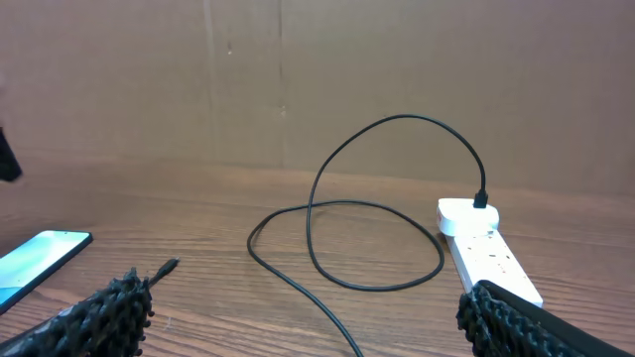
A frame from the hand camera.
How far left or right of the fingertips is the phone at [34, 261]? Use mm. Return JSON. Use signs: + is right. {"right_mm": -335}
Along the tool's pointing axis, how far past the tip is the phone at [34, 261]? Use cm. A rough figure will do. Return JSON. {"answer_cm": 23}
